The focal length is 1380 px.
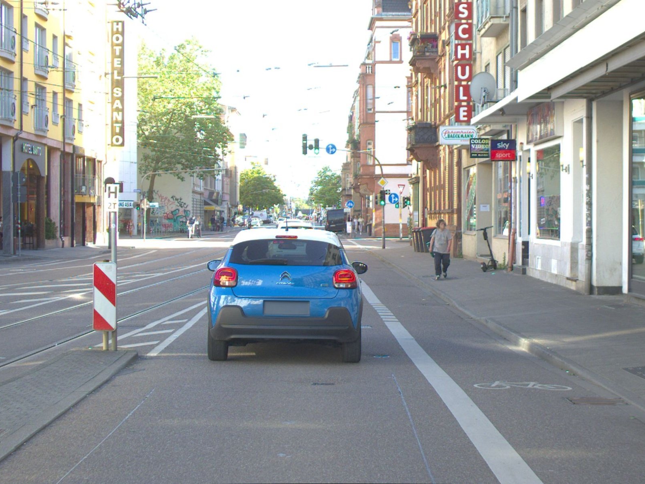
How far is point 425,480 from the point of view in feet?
26.9

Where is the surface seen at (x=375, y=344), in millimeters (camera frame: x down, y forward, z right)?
(1318, 17859, 690)

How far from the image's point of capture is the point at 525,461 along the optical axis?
349 inches

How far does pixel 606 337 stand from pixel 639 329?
904 mm

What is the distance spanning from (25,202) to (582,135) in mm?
34979

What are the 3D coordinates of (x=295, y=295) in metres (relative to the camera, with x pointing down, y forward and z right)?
(0.55, 14.35, -0.28)

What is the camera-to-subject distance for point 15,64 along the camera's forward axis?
183ft

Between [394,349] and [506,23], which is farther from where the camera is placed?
[506,23]

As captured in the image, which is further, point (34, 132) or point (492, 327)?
point (34, 132)

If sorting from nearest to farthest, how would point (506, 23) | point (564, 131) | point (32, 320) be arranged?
point (32, 320)
point (564, 131)
point (506, 23)

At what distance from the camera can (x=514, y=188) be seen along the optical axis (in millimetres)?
39203

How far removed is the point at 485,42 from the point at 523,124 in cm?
856

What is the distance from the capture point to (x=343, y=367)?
1467 centimetres

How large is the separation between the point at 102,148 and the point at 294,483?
70.1m

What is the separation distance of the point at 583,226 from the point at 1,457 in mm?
20860

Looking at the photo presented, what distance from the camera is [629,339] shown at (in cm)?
1701

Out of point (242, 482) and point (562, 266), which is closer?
point (242, 482)

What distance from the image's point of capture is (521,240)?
37782 millimetres

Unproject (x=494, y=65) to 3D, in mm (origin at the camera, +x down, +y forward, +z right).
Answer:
(-5599, 43986, 5484)

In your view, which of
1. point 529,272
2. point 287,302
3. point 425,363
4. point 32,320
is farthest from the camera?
point 529,272

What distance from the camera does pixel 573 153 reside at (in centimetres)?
2874

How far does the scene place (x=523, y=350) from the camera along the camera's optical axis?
17619mm

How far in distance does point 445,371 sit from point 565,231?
19.0 meters
